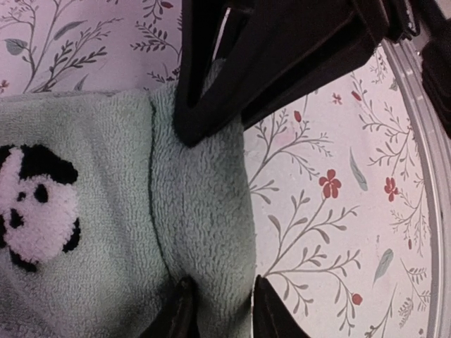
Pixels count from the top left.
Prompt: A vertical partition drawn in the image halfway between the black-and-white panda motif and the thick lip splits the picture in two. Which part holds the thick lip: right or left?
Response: right

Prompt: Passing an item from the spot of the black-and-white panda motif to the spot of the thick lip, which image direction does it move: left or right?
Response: right

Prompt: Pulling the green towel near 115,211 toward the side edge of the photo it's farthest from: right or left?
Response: right

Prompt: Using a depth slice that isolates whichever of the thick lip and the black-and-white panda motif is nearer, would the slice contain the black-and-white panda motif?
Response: yes

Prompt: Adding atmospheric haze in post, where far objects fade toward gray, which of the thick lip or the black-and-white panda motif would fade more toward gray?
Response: the thick lip

